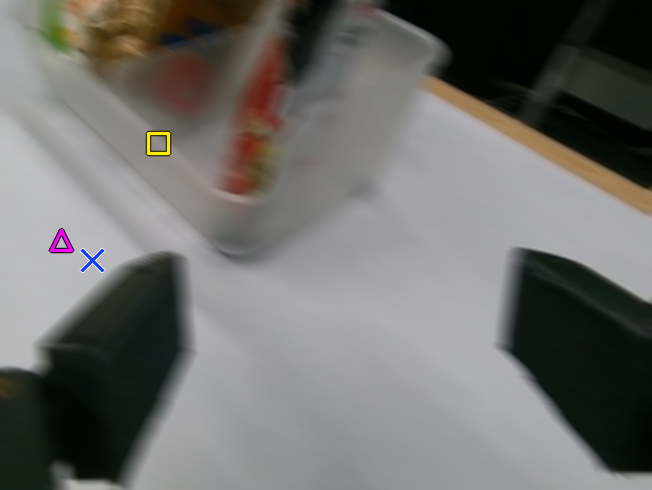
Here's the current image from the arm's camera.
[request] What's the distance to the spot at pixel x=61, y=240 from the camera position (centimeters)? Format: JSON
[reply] {"value_cm": 21.9}
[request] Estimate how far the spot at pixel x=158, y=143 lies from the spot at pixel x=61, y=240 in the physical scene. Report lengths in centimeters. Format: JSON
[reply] {"value_cm": 7.3}
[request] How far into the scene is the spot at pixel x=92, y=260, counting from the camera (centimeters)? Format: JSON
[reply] {"value_cm": 21.5}
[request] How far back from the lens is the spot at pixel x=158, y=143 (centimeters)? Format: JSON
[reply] {"value_cm": 20.3}
